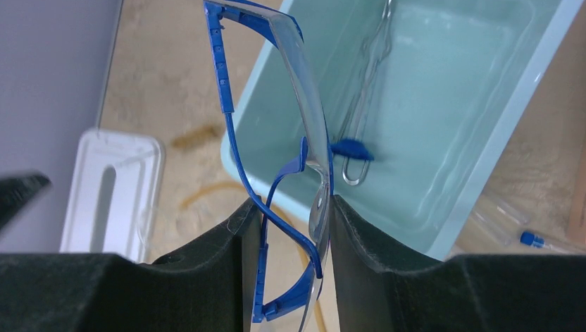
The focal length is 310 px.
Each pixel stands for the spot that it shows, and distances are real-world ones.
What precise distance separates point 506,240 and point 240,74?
407 millimetres

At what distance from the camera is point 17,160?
54.7 centimetres

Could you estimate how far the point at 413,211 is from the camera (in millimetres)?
352

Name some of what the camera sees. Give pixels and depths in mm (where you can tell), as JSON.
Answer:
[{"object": "blue-framed clear goggles", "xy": [290, 137]}, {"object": "bin", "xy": [468, 186], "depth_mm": 205}]

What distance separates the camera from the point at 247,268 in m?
0.10

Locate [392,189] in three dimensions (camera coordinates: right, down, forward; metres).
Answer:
(0.119, 0.029, 0.363)

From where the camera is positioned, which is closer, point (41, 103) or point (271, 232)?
point (271, 232)

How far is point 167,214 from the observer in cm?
50.6

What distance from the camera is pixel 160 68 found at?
0.55 metres

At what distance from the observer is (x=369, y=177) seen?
37.6cm

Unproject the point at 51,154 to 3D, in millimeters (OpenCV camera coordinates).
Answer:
(-465, -22, 592)

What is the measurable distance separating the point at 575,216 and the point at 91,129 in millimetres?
794

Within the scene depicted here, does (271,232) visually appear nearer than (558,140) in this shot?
No

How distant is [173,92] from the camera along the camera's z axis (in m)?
0.53

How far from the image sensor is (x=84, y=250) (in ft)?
1.85

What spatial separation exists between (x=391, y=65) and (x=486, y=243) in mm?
230

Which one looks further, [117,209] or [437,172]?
[117,209]

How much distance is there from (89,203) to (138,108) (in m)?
0.20
